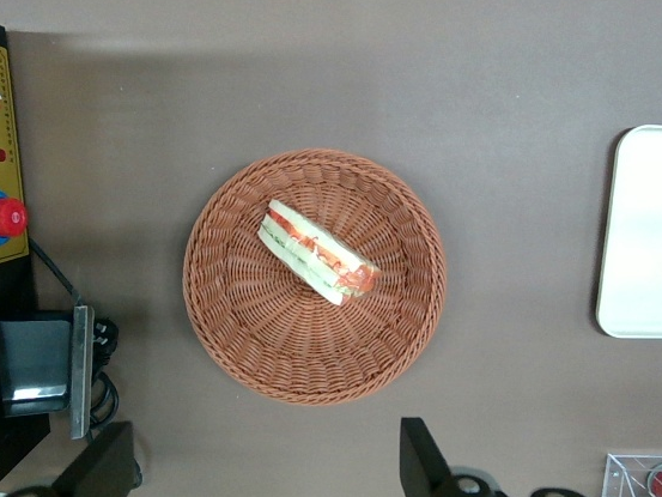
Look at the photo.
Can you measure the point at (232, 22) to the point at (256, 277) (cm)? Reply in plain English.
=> I get 29.4cm.
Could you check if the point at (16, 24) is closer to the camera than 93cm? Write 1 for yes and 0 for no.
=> 1
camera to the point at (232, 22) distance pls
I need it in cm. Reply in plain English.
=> About 52.0cm from the camera.
